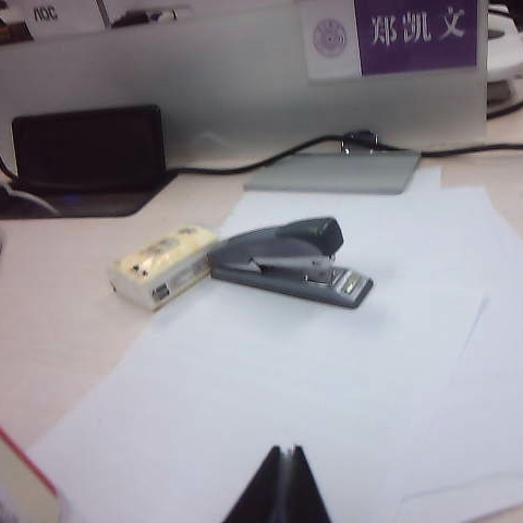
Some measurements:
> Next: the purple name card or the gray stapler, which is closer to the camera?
The gray stapler
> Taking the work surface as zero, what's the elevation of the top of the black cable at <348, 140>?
0.020 meters
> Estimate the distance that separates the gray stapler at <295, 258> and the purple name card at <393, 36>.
0.286 meters
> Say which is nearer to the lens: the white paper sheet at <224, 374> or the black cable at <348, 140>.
The white paper sheet
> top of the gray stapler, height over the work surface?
0.056 meters
